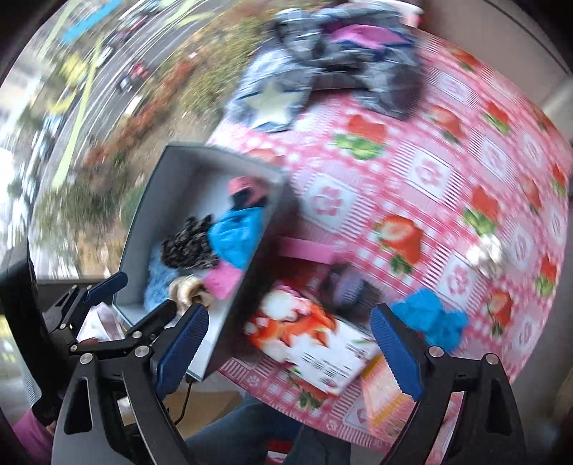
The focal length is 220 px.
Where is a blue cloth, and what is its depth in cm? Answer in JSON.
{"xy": [233, 238], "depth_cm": 25.7}
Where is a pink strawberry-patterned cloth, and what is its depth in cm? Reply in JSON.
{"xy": [403, 196], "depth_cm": 29.2}
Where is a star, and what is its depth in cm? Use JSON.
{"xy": [271, 105], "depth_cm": 33.2}
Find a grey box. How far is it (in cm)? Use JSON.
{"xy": [189, 178], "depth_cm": 35.3}
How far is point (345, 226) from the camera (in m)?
0.307
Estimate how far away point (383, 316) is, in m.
0.096
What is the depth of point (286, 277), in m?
0.317
